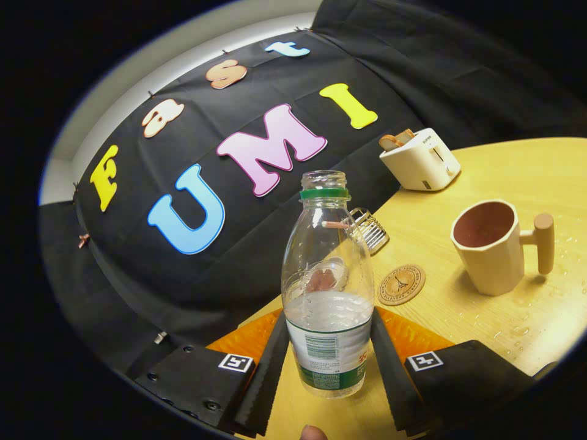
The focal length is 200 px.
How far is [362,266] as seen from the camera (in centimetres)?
10.5

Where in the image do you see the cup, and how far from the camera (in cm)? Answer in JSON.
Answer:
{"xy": [490, 247], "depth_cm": 11.0}

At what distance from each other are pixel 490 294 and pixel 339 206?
24.2 centimetres

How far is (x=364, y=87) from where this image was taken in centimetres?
72.2

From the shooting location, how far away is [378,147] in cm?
71.6

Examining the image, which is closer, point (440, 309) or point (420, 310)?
point (440, 309)

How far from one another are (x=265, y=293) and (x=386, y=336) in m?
0.663

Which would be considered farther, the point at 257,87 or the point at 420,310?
the point at 257,87

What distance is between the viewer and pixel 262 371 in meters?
0.065

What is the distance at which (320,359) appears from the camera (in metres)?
0.098

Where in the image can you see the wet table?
(548, 183)

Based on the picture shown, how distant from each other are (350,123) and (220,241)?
0.722 m

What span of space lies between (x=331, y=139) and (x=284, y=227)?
0.419 m

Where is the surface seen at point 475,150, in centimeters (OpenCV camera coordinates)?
(62.3, -30.5, 45.0)

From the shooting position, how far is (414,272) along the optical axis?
11.12 inches

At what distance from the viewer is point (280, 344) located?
9.9 centimetres

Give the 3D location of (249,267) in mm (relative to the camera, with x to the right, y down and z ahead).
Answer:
(-161, 187, 679)

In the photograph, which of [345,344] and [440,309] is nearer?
[345,344]

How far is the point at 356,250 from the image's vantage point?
10.7 centimetres
